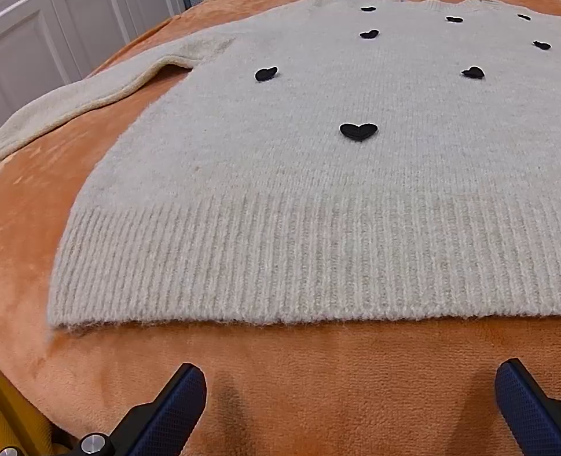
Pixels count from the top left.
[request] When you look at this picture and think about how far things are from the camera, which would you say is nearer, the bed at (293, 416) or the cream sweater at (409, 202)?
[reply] The bed is closer.
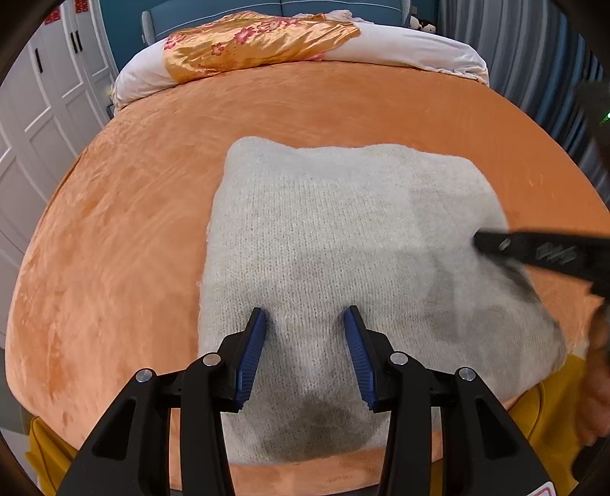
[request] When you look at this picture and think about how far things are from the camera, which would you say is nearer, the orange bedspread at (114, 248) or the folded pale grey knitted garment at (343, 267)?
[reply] The folded pale grey knitted garment is closer.
